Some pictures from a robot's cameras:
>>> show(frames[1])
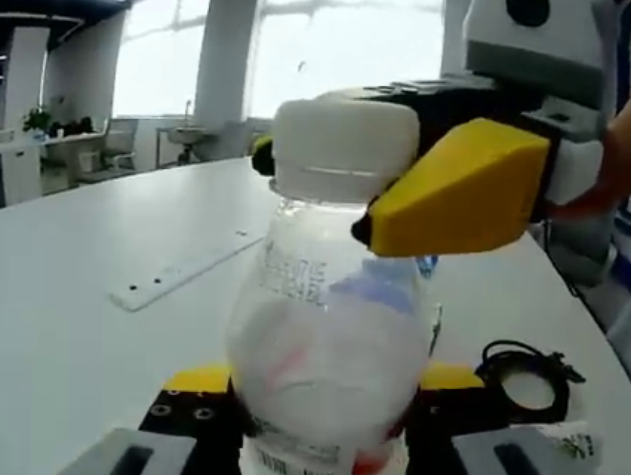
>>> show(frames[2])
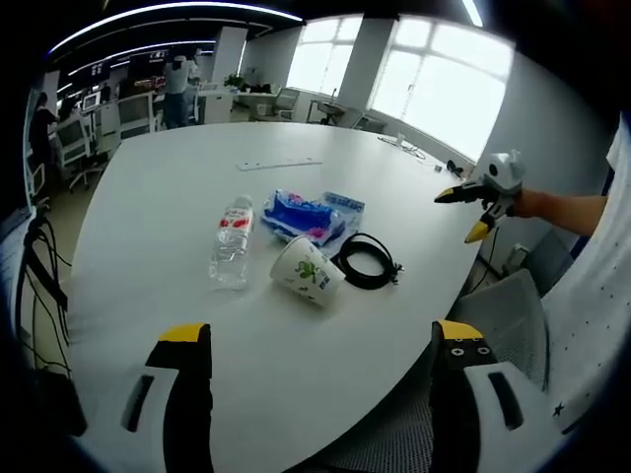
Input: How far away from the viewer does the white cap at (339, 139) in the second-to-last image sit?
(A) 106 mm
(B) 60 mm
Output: (B)
